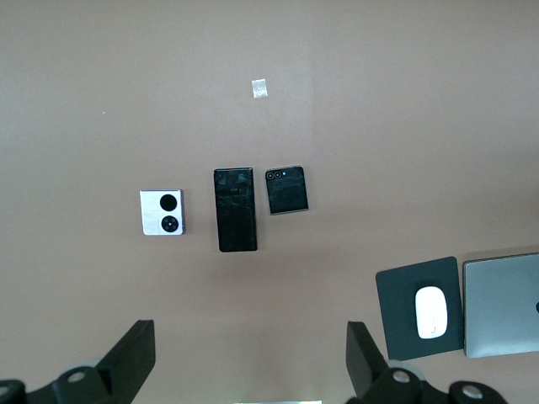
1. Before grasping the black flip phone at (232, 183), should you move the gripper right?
no
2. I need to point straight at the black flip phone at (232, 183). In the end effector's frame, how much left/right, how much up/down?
2.4 in to the left, then 2.6 in up
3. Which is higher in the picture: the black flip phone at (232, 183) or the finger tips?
the black flip phone at (232, 183)
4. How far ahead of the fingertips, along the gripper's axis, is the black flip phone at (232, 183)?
17.2 in
